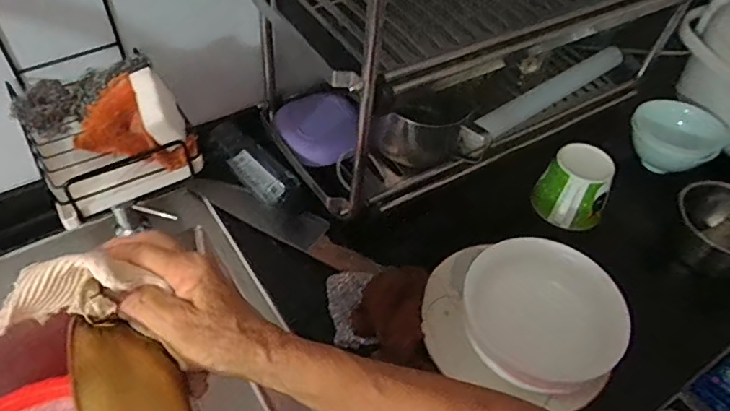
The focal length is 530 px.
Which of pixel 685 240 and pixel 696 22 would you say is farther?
pixel 696 22

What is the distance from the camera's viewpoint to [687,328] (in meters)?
0.77

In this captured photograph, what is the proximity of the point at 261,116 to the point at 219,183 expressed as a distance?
10.6 centimetres

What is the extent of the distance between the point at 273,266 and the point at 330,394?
31.1 centimetres

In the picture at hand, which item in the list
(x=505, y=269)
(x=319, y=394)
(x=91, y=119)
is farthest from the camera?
(x=505, y=269)

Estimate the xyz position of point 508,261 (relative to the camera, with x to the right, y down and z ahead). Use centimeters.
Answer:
(16.4, 6.4, 60.9)

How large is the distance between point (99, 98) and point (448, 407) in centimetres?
41.1

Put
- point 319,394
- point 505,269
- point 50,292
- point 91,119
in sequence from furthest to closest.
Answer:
point 505,269 > point 91,119 > point 319,394 > point 50,292

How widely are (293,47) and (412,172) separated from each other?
26.4 cm

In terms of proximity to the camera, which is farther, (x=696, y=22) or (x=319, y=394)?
(x=696, y=22)

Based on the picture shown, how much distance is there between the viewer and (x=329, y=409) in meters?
0.35

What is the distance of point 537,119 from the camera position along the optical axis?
0.81m

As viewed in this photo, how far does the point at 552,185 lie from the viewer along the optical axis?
2.278ft

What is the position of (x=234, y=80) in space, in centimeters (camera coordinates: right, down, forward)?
(-17.2, -16.4, 69.8)

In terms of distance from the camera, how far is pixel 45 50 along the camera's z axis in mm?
551

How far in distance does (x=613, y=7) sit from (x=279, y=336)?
2.052 ft

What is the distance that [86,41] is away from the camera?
1.866 feet

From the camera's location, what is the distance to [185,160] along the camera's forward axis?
0.51 m

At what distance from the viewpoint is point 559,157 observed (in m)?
0.69

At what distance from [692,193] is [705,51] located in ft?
0.78

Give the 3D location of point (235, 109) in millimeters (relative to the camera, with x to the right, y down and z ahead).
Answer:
(-177, -131, 725)

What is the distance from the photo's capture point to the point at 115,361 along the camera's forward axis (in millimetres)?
311

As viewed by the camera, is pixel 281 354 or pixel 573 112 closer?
pixel 281 354
